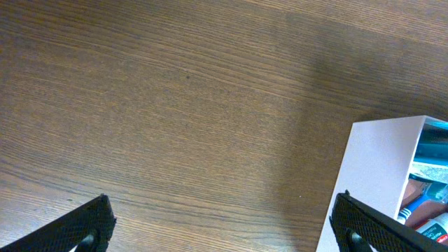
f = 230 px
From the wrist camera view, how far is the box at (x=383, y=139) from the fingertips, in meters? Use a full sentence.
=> The separation between the fingertips and the box at (x=383, y=139) measures 0.188 meters.
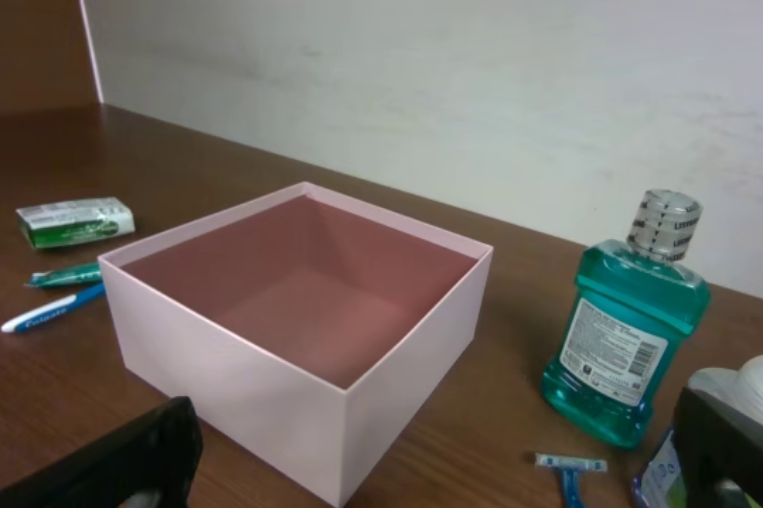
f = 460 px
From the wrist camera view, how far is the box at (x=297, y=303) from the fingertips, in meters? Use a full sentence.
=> The separation between the fingertips and the box at (x=297, y=303) measures 0.343 meters.
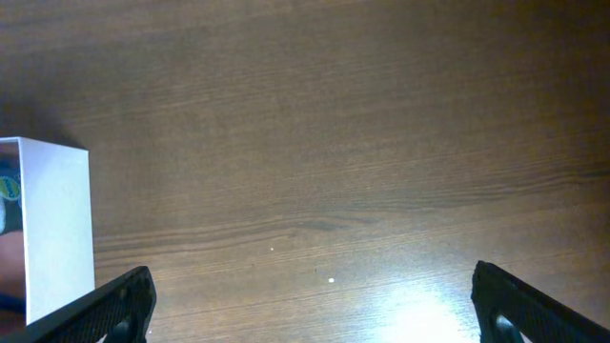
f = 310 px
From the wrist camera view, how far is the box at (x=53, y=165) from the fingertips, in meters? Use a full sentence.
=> The separation between the fingertips and the box at (x=53, y=165) measures 0.334 meters.
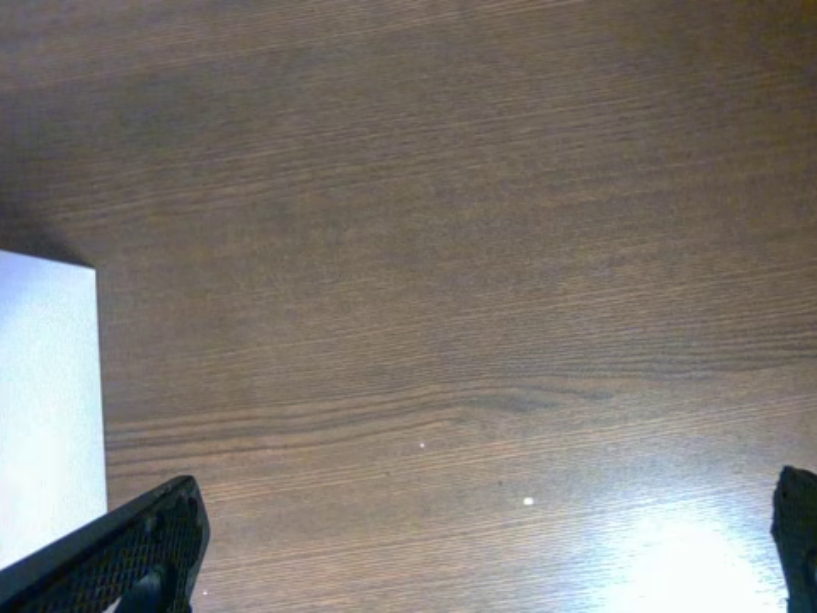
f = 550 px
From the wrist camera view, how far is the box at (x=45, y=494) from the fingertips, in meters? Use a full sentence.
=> The separation between the fingertips and the box at (x=45, y=494) measures 0.322 meters.
